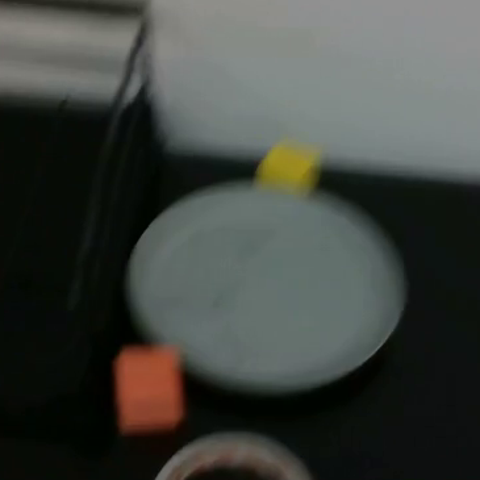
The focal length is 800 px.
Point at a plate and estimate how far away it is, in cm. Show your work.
Position in the image: (266, 288)
Opposite edges: (129, 264), (403, 313)
Span in pixels = √((403 − 129)² + (313 − 264)²) = 278 px
Actual span ≈ 20.9 cm
Depth = focal length × actual span ÷ span in pixels = 800 × 20.9 ÷ 278 = 60.1 cm
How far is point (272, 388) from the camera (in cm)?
54.4
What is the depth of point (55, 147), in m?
0.674
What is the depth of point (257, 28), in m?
0.656
